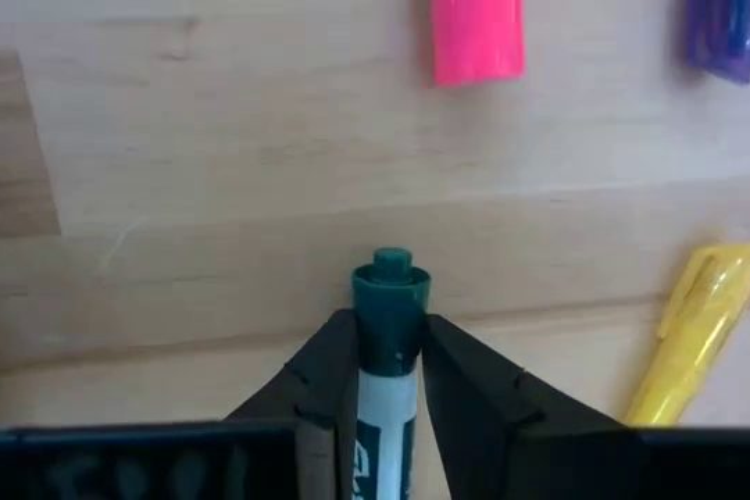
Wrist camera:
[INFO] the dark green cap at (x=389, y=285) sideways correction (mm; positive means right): -3
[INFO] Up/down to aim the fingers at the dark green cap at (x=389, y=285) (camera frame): up
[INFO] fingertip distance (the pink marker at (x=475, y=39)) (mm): 66
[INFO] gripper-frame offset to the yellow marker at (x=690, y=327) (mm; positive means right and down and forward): (+69, -4, -4)
